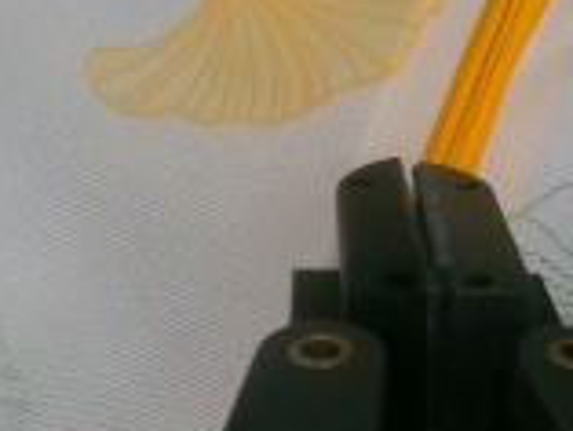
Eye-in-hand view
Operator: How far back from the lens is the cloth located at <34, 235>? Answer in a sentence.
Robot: The distance from the camera to the cloth located at <34, 235> is 4.6 in.
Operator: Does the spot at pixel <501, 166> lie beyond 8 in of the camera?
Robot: no
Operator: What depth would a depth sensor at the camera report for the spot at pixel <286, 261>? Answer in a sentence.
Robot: As far as I can tell, the spot at pixel <286, 261> is 4.5 in from the camera.
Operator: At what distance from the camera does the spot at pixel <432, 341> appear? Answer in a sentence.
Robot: The camera depth at the spot at pixel <432, 341> is 2.9 in.
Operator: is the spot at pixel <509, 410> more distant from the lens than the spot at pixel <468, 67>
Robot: no
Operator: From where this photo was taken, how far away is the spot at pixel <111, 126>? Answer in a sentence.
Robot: The camera sees the spot at pixel <111, 126> at a depth of 4.8 in.
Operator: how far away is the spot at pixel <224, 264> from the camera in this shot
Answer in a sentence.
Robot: The spot at pixel <224, 264> appears at a camera distance of 4.5 in.
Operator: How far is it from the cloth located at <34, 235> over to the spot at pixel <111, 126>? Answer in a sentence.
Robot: The distance of the cloth located at <34, 235> from the spot at pixel <111, 126> is about 0.8 in.
